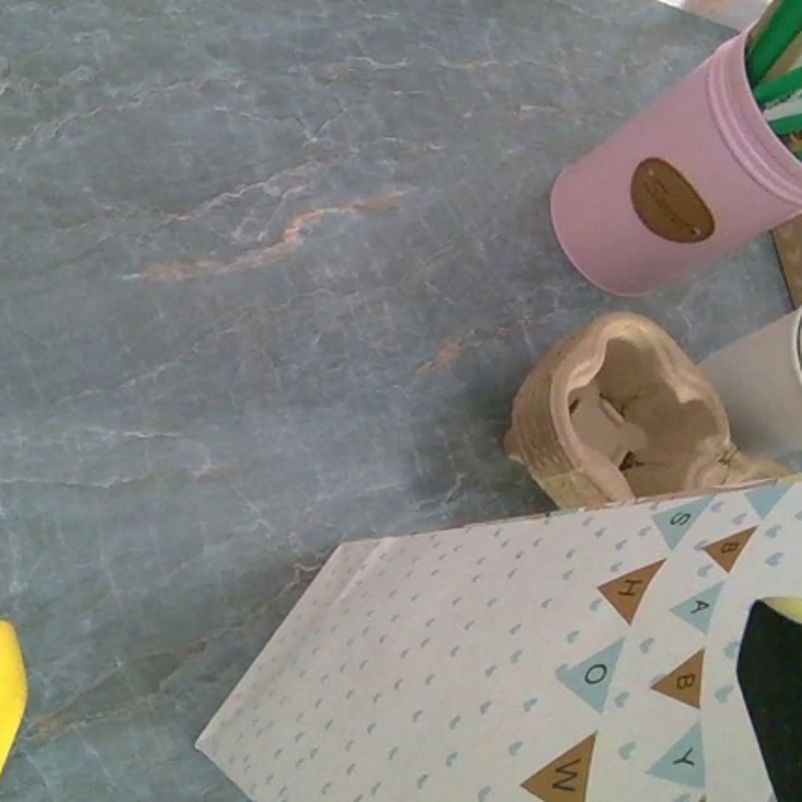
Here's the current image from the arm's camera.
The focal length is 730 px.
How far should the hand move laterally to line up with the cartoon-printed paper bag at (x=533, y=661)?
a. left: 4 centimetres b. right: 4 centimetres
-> b
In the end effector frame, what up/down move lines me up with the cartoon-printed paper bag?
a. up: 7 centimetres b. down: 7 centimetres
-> b
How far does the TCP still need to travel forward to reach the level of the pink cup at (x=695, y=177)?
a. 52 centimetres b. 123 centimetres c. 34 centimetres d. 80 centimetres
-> c
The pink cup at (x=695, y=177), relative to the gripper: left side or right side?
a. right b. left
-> a
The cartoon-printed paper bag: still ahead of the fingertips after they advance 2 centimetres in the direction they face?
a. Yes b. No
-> a
